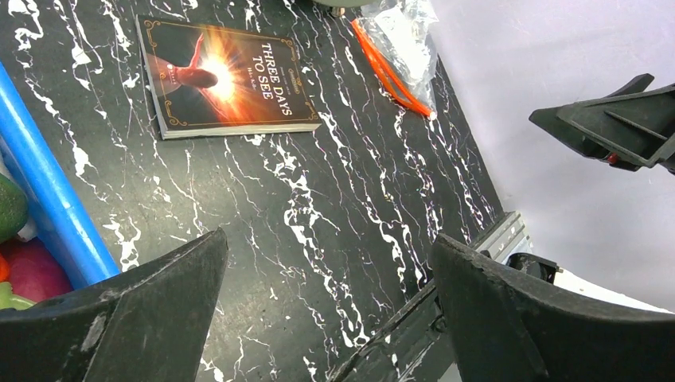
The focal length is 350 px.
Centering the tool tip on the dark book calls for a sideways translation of 133 mm to the left.
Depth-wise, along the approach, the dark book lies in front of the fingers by 307 mm.
